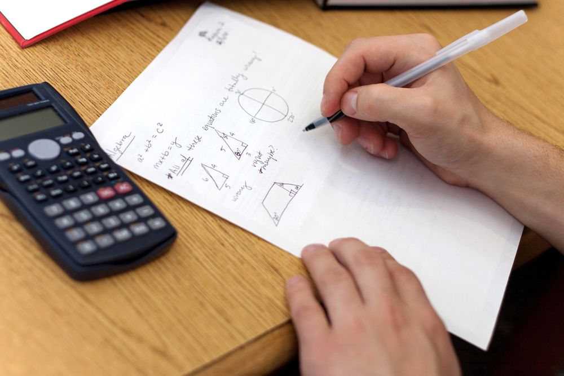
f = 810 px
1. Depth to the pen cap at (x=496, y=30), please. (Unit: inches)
~18.4 inches
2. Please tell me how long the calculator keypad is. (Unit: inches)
~3.1 inches
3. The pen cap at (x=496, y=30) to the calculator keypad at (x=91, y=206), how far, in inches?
~9.8 inches
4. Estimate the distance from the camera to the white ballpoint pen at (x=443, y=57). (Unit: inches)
~18.6 inches
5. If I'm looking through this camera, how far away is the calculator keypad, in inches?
~16.4 inches
